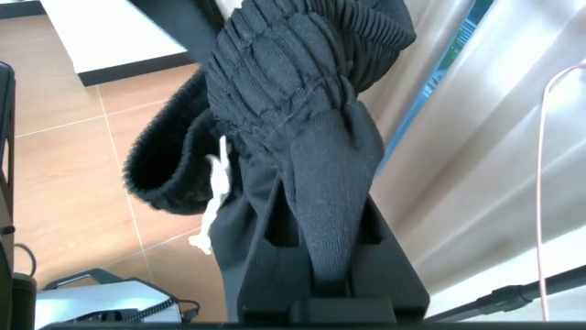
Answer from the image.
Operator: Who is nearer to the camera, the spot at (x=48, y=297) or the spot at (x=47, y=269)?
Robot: Closer: the spot at (x=48, y=297)
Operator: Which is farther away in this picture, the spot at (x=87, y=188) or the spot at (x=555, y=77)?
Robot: The spot at (x=87, y=188) is more distant.
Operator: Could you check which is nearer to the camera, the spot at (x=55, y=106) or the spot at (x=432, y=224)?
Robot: the spot at (x=432, y=224)
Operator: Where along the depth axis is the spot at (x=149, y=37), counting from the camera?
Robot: About 63.6 in from the camera.
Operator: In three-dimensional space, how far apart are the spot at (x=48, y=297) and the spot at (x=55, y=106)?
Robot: Around 42.0 in.
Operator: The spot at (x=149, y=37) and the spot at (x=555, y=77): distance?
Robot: About 69.1 in apart.
